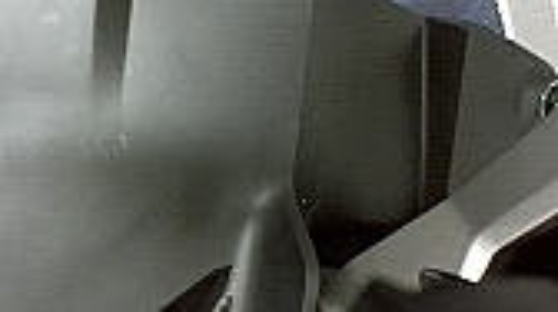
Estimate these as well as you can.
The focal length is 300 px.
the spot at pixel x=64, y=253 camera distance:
164mm.
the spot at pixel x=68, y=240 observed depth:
164mm.
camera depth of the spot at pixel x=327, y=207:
270mm.
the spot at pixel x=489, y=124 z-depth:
328mm.
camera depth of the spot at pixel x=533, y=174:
122mm.
